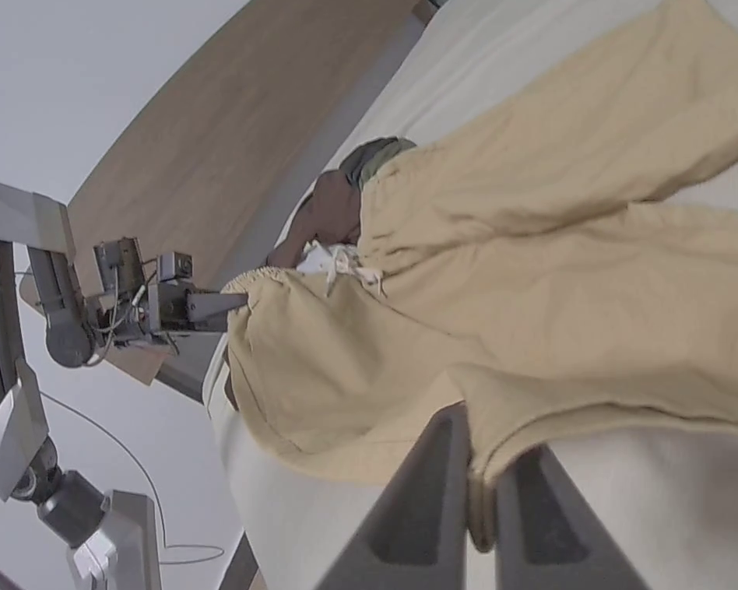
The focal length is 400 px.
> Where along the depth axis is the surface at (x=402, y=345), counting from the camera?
Around 33.6 centimeters
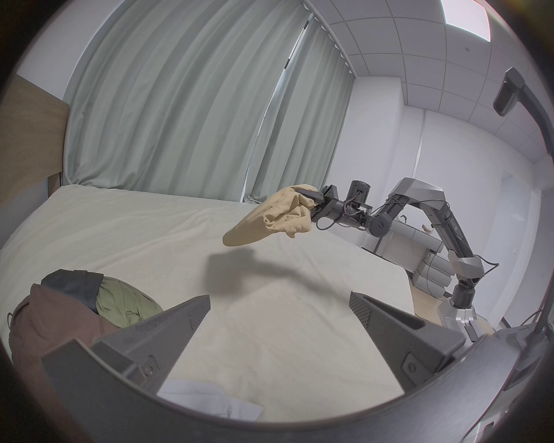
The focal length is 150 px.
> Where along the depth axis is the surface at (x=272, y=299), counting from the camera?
Around 36.2 centimeters
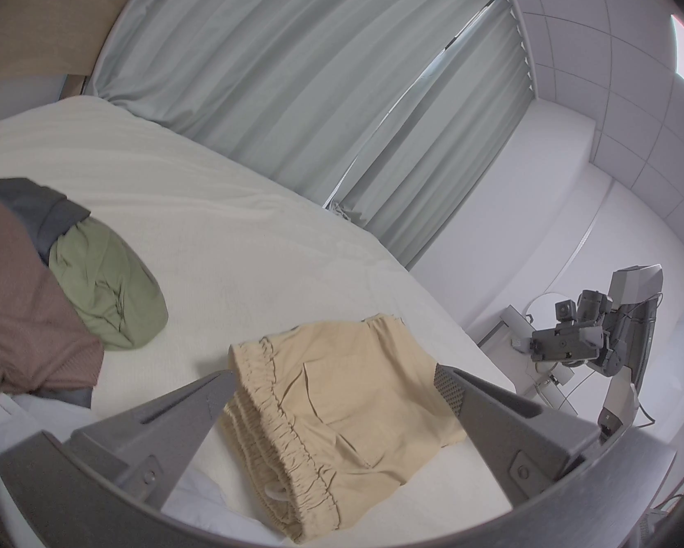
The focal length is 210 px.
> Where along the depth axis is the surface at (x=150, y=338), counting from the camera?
Around 14.2 centimeters
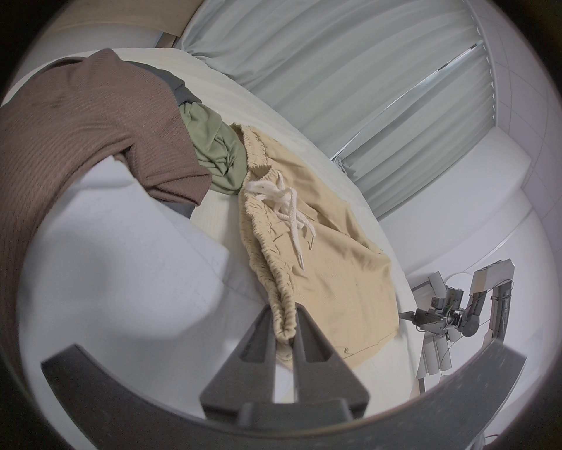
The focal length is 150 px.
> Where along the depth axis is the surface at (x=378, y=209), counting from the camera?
Around 180.1 centimeters
